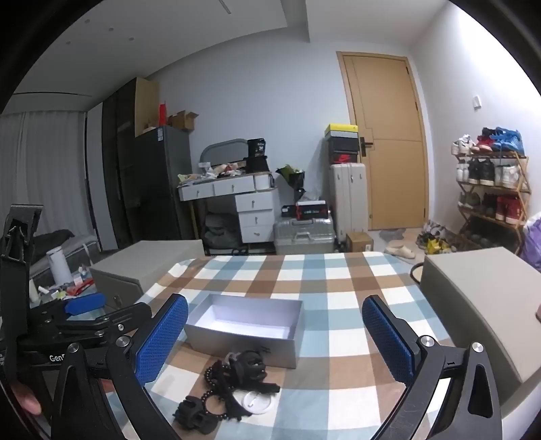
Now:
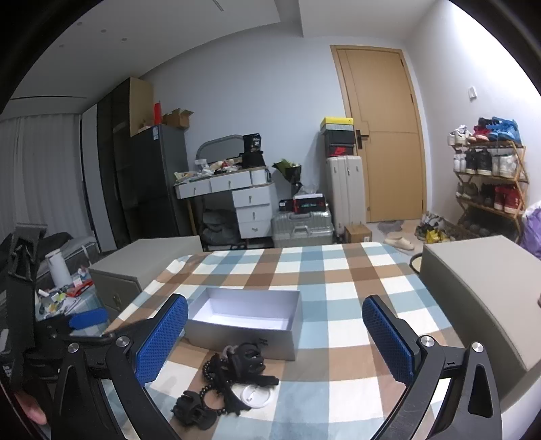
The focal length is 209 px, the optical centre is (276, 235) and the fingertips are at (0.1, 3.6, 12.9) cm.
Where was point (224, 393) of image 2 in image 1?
[226, 399]
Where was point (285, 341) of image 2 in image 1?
[287, 349]
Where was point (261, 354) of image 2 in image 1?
[263, 361]
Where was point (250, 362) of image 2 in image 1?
[252, 369]
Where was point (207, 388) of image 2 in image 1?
[208, 394]
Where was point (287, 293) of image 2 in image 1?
[289, 301]
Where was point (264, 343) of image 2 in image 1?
[267, 351]
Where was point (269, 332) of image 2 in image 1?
[272, 341]
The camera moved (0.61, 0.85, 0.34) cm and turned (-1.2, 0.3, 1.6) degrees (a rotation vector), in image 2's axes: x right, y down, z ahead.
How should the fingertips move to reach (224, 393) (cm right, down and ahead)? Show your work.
Match in image 1: (226, 399)
Lens distortion: too large to triangulate
Depth ≈ 19.8 cm
Right of the camera ≈ -6.4 cm
Down from the camera ≈ 19.5 cm
Offset = (right, down, depth) - fingertips = (-6.4, 19.5, 19.8) - (0.1, 3.6, 12.9) = (-6.5, 15.9, 6.9) cm
Would closing now pinch that exact spot? no
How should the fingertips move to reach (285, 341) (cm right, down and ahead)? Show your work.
Match in image 1: (287, 349)
Lens distortion: too large to triangulate
Depth ≈ 25.2 cm
Right of the camera ≈ 1.1 cm
Down from the camera ≈ 14.0 cm
Offset = (right, down, depth) - fingertips = (1.1, 14.0, 25.2) - (0.1, 3.6, 12.9) = (1.0, 10.4, 12.3) cm
Would closing now pinch that exact spot? no
